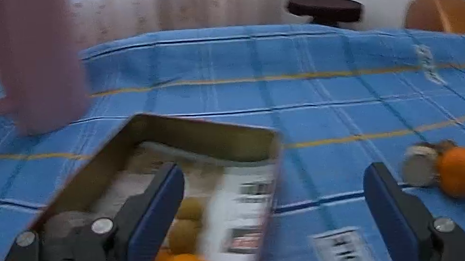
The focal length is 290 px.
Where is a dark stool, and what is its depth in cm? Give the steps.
Location: (327, 11)
Edges: (286, 5), (361, 15)
Size in pixels = sqrt((361 - 286)^2 + (15 - 5)^2) = 76 px
Actual size: about 56.9 cm
Distance from the camera = focal length * actual size / size in pixels = 290 * 56.9 / 76 = 217.1 cm
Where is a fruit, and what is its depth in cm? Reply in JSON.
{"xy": [459, 168], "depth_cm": 20.8}
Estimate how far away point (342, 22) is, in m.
2.08
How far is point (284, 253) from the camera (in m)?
0.18
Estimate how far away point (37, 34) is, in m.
0.26
